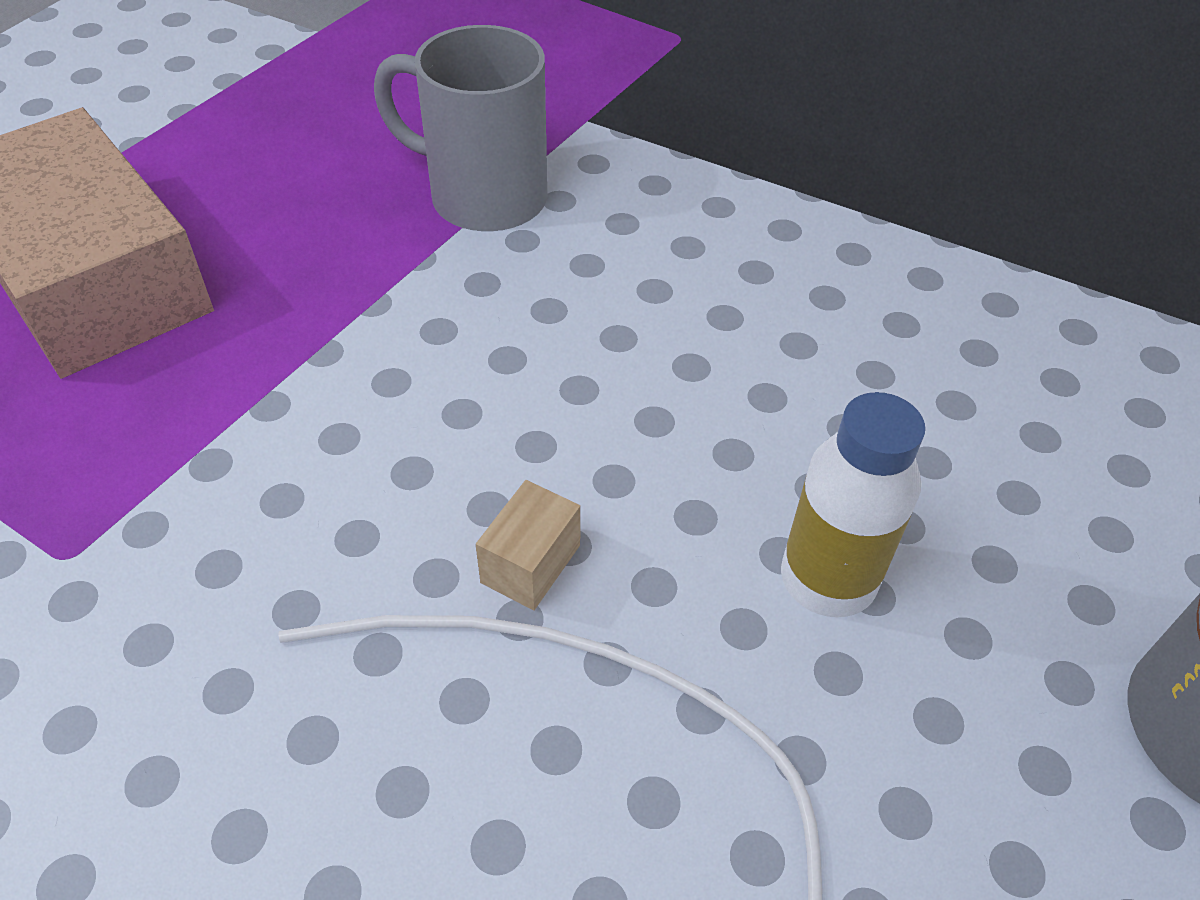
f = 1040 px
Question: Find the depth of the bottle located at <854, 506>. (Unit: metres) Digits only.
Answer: 0.394

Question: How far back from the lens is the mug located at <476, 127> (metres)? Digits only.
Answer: 0.556

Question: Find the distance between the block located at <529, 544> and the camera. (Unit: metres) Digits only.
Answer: 0.435

